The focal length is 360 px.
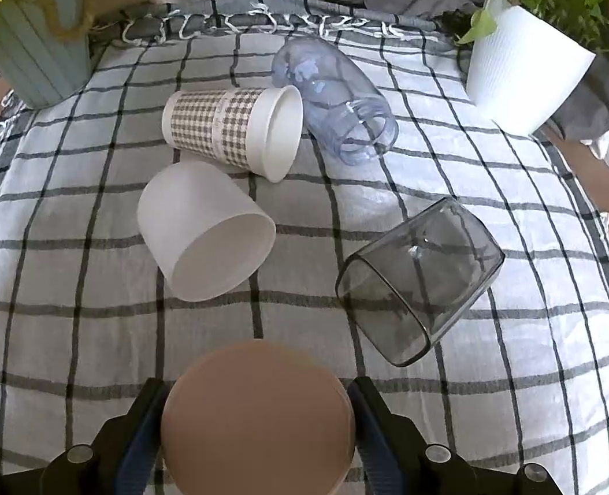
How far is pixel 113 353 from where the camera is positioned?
0.189 m

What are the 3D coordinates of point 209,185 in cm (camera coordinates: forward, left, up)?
(18.7, 5.1, 3.4)

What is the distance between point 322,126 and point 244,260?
0.126 metres

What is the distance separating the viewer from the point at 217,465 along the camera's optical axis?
3.16 inches

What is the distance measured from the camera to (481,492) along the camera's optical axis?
61 millimetres

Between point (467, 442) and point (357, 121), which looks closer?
point (467, 442)

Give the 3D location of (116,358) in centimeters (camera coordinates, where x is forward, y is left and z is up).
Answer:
(18.8, 11.4, -6.7)

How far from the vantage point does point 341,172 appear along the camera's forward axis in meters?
0.286

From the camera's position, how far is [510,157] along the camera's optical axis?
33.9cm

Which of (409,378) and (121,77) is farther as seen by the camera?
(121,77)

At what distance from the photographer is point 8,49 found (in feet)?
0.720

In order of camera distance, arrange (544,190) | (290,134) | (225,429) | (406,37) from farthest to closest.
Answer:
(406,37), (544,190), (290,134), (225,429)

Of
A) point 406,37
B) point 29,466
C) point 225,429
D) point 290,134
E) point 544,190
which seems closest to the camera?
point 225,429

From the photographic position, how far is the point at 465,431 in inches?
7.44

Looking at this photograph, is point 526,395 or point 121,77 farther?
point 121,77

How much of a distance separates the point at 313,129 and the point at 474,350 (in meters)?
0.206

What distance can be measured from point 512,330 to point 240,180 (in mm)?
237

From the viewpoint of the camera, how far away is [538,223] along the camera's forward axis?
293mm

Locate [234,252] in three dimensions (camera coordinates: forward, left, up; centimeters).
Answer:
(20.0, 4.0, -0.2)

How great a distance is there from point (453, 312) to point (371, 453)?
111 millimetres

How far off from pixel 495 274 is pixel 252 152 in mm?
174

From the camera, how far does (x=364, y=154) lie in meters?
0.289

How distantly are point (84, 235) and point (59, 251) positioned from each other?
0.076 feet
